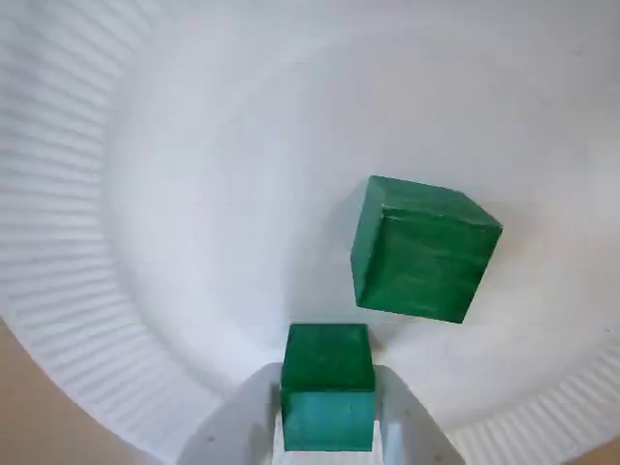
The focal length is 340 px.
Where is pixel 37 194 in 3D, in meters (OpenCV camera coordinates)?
(-0.055, -0.014, 0.076)

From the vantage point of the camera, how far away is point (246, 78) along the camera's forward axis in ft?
0.223

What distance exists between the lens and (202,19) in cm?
6.4

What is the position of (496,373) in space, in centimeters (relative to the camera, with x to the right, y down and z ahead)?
(6.1, 3.4, 9.7)

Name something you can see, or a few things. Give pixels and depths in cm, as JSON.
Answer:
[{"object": "green block", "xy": [327, 373], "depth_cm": 7.9}, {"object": "plate", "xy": [77, 242], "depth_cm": 8.2}]

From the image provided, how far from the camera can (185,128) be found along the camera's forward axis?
0.237 feet

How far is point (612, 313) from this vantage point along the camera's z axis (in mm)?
87

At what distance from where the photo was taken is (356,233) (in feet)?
0.263

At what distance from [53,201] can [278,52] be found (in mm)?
59

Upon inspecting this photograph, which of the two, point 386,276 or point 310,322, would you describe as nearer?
point 386,276

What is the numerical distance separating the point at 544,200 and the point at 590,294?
1.23 inches

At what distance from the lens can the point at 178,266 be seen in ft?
0.282

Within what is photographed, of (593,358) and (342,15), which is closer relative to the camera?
(342,15)

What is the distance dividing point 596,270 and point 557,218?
19mm

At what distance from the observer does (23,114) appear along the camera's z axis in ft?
0.225

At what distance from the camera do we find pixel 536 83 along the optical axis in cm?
6.8

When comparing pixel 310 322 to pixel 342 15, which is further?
pixel 310 322

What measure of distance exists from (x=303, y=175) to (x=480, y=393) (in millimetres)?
84
